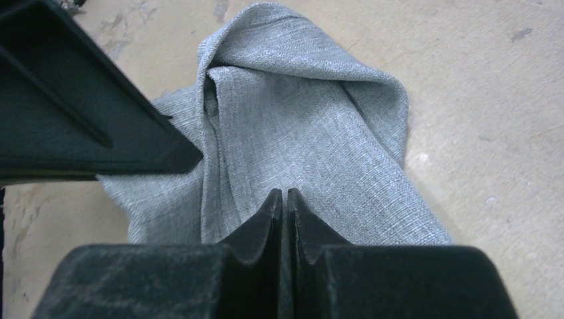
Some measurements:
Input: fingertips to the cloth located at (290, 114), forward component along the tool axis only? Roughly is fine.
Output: 4 centimeters
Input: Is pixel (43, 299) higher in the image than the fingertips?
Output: no
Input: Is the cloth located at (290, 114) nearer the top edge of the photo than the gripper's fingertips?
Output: yes
